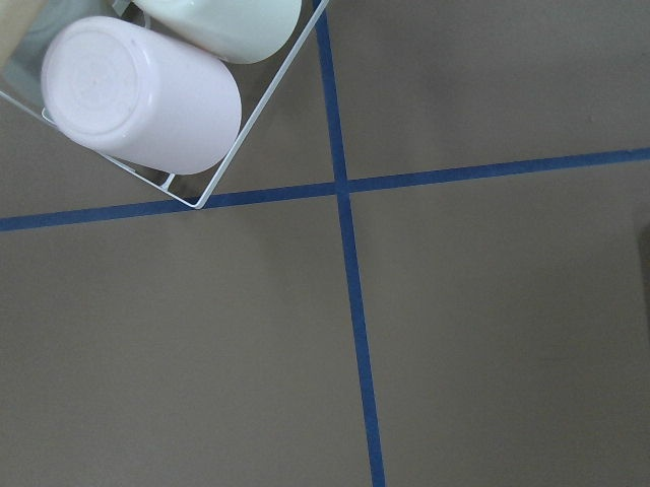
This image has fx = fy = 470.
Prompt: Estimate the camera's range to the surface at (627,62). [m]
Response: The distance between the lens and the surface at (627,62) is 0.382 meters.

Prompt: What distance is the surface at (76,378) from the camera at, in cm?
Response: Relative to the camera, the surface at (76,378) sits at a depth of 35.5 centimeters.

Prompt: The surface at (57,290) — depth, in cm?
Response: Measured from the camera, the surface at (57,290) is 35.6 centimeters away.

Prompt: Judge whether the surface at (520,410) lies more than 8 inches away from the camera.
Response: yep

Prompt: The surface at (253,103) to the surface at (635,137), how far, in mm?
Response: From the surface at (253,103) to the surface at (635,137) it is 307 millimeters.

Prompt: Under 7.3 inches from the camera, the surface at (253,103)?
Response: nope

